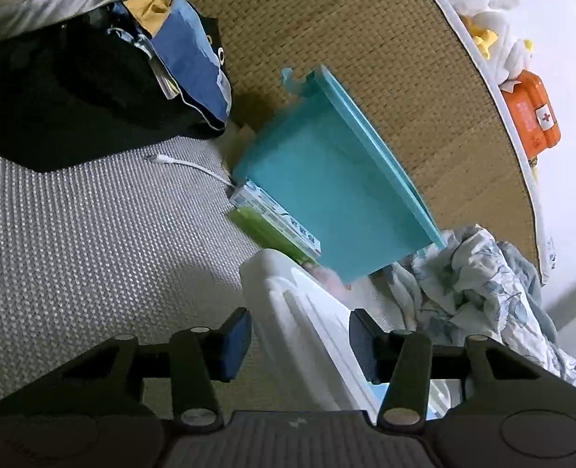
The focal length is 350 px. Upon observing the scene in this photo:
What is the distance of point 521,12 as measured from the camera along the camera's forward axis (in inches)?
21.83

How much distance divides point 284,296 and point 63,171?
0.529 ft

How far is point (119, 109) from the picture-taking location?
0.23 metres

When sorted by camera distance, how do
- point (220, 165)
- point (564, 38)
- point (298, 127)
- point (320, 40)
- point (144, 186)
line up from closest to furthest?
point (144, 186) < point (298, 127) < point (220, 165) < point (320, 40) < point (564, 38)

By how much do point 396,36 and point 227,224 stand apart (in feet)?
1.45

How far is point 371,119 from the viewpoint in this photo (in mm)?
577

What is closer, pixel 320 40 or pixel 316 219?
pixel 316 219

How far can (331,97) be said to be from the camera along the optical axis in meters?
0.32

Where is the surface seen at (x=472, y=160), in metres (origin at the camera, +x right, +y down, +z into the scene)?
(0.376, -0.151, 0.631)

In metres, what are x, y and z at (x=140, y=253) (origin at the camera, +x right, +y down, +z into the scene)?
(-0.096, 0.013, 0.212)

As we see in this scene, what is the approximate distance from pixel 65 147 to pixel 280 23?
1.423 feet

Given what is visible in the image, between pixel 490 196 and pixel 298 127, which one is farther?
pixel 490 196

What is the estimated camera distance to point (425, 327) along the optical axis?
0.54m

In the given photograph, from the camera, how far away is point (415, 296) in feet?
1.85

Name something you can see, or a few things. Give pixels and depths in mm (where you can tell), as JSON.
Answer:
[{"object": "green-and-white box", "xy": [277, 223], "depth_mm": 375}, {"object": "white plastic bin", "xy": [305, 330], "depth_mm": 148}, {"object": "white cable", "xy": [189, 164]}, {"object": "woven headboard", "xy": [352, 36], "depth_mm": 502}, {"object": "teal bin", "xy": [329, 195], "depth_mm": 385}]

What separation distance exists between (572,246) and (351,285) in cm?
108.6

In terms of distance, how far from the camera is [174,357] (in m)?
0.08

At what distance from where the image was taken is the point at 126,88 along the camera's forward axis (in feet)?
0.82
